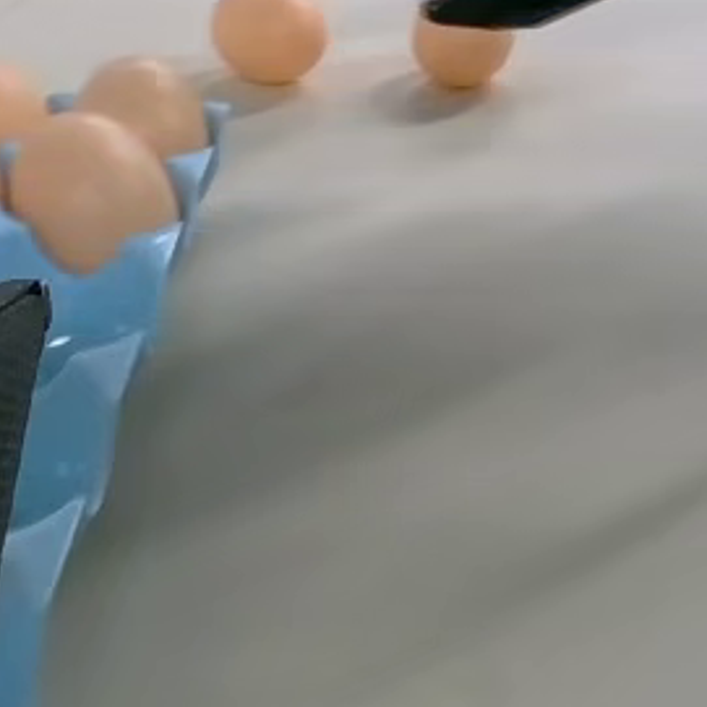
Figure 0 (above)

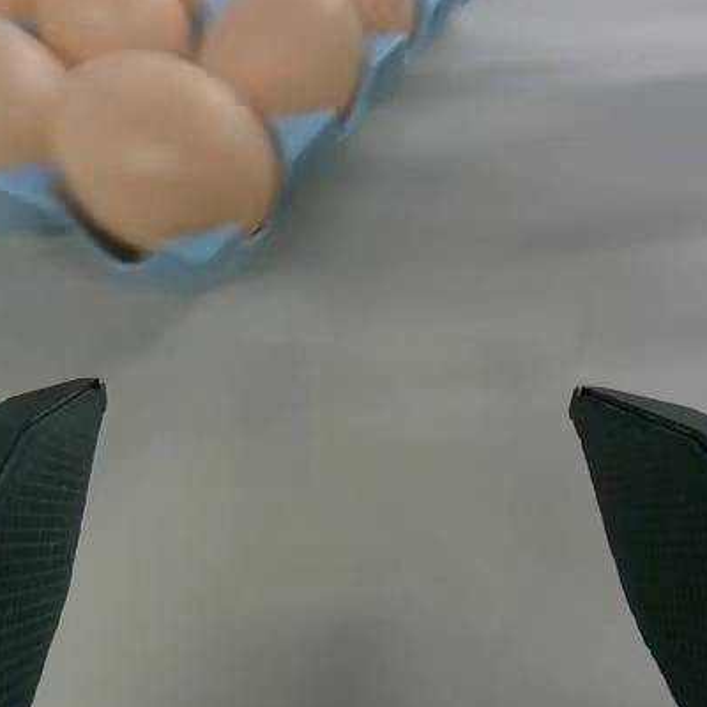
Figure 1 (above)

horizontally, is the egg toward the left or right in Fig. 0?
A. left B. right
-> A
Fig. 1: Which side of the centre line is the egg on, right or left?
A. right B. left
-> B
